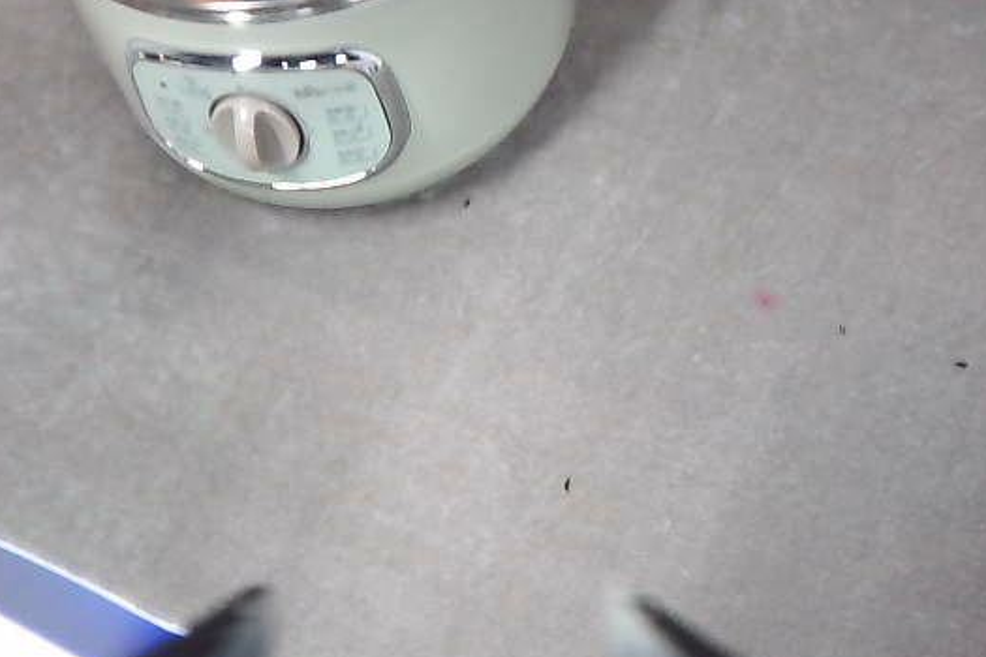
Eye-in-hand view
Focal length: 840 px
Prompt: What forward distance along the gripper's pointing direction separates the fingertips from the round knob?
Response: 26.6 cm

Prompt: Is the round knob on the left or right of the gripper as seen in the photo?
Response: left

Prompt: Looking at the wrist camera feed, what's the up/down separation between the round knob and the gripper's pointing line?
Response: 6.6 cm up

